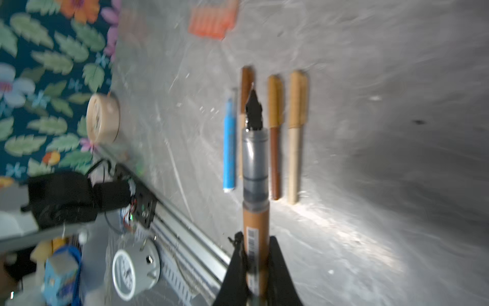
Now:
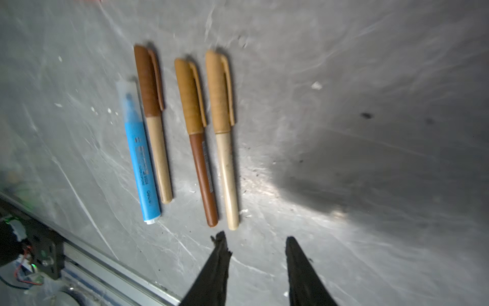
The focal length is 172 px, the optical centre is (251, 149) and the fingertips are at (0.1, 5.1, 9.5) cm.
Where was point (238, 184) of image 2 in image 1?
[300, 170]
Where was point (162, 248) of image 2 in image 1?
[229, 216]
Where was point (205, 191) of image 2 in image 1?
[274, 170]
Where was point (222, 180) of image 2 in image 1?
[288, 164]
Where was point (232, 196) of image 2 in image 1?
[294, 178]
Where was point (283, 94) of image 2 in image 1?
[347, 103]
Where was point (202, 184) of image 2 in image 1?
[272, 165]
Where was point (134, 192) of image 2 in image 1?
[216, 168]
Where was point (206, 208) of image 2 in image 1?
[272, 184]
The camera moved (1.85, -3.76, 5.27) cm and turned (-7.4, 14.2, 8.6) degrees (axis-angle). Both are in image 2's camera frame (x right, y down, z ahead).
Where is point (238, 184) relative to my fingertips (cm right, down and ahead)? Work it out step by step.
Same point in image 1: (300, 170)
Lens distortion: small
Without the rotation = (300, 170) rotated by (7.4, -14.2, -8.6) degrees = (257, 143)
Disparity in y = 143 - 184 = -41 px
Pixels from centre = 143 - 149 = -6 px
Depth = (focal length · move down - pixels from centre · move ahead) / disparity = (172 · (-3.76) - (-6) · 5.27) / (-41) = (-646.72 - (-31.62)) / (-41) = -615.1 / (-41) = 15.0 cm
Right of the camera ≈ -1.2 cm
Down from the camera ≈ 2.9 cm
From the fingertips = (right, down, depth) - fingertips = (-1.2, 2.9, 15.0) - (0.1, 5.1, 9.5) = (-1.3, -2.2, 5.5) cm
Would the fingertips close on that exact spot? no
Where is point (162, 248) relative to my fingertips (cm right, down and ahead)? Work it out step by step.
Same point in image 1: (229, 216)
Lens distortion: small
Without the rotation = (229, 216) rotated by (7.4, -14.2, -8.6) degrees = (194, 200)
Disparity in y = 200 - 248 = -48 px
Pixels from centre = 200 - 149 = 51 px
Depth = (focal length · move down - pixels from centre · move ahead) / disparity = (172 · (-3.76) - 51 · 5.27) / (-48) = (-646.72 - 268.77) / (-48) = -915.49 / (-48) = 19.1 cm
Right of the camera ≈ -10.0 cm
Down from the camera ≈ 10.3 cm
From the fingertips = (right, down, depth) - fingertips = (-10.0, 10.3, 19.1) - (0.1, 5.1, 9.5) = (-10.1, 5.2, 9.6) cm
Would the fingertips close on that exact spot? no
